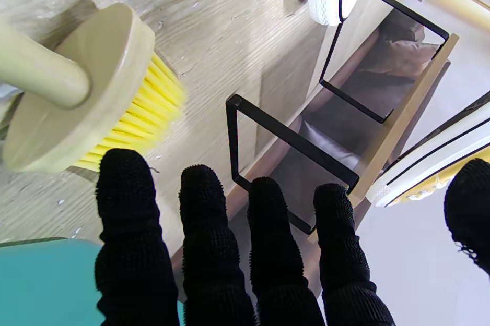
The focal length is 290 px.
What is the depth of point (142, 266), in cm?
7.7
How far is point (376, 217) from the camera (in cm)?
49.6
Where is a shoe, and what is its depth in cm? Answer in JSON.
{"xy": [334, 12], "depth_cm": 27.1}
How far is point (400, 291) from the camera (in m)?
0.45
